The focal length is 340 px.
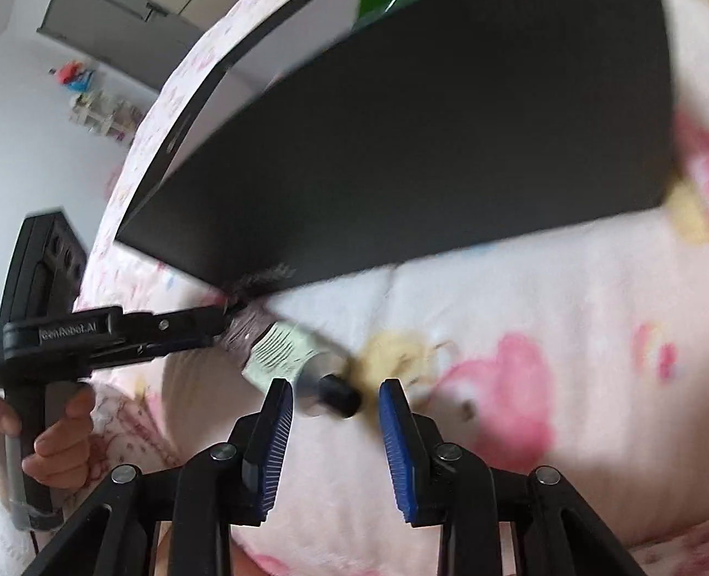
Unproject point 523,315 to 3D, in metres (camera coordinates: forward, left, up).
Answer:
(0.123, -0.068, -0.010)

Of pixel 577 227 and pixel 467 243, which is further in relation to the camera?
pixel 467 243

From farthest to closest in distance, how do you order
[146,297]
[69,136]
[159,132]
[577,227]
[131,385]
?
[69,136], [159,132], [146,297], [131,385], [577,227]

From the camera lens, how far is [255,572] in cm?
14.5

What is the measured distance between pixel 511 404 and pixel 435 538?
0.210 ft

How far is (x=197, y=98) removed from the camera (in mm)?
261

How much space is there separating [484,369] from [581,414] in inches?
1.74

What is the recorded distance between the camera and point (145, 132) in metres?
0.98

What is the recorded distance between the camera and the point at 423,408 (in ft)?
0.44

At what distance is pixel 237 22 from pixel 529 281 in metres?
1.04

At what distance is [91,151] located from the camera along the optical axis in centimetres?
179.7

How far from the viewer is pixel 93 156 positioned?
181.5 cm

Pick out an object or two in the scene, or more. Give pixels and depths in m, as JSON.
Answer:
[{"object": "small tube", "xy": [296, 353], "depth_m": 0.164}, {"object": "black cap", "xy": [340, 394], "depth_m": 0.144}]

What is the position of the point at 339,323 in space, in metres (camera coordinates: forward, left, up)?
(0.175, 0.008, -0.019)

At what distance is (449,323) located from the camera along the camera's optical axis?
0.14 metres

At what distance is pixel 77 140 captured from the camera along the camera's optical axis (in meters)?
1.70

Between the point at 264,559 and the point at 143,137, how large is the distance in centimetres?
129.8

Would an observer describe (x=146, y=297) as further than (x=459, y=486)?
Yes
